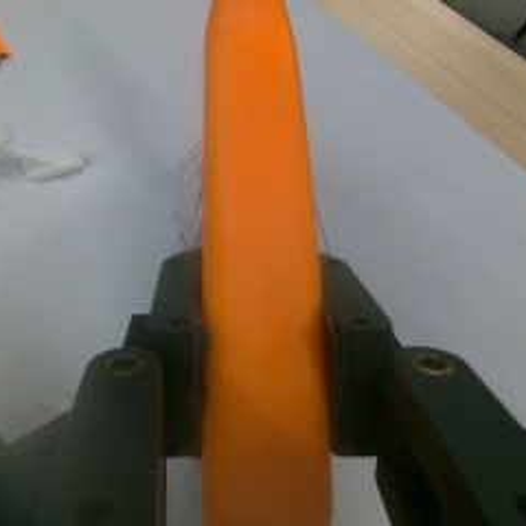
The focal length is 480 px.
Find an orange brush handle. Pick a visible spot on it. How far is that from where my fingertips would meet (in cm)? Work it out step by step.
Where the fingertips would meet: pixel (247, 290), depth ≈ 11.2 cm
Orange brush handle: pixel (266, 421), depth ≈ 7.6 cm
Ahead = object depth − fingertip depth = 7.6 − 11.2 = -3.6 cm
Right of the fingertips ≈ 0.0 cm
Down from the fingertips ≈ 1.9 cm
Total distance = √(ahead² + right² + down²) = √((-3.6)² + 0.0² + 1.9²) = 4.1 cm
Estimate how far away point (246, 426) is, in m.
0.076
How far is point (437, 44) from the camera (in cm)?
27.4
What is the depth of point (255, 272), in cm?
8.4
